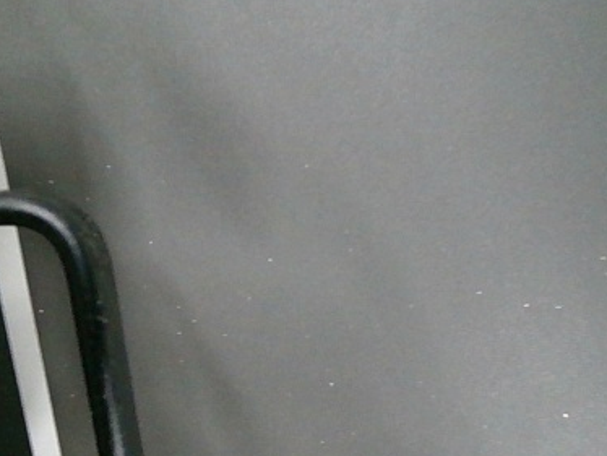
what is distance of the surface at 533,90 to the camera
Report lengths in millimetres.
Approximately 278 millimetres.
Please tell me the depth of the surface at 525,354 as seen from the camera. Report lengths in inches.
That's 11.6 inches.
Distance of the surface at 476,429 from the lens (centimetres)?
That's 29.9 centimetres.
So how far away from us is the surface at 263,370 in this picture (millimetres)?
Depth: 297 millimetres.
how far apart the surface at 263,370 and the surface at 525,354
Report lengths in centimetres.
Best guess: 12.6 centimetres.
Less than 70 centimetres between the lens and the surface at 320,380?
Yes
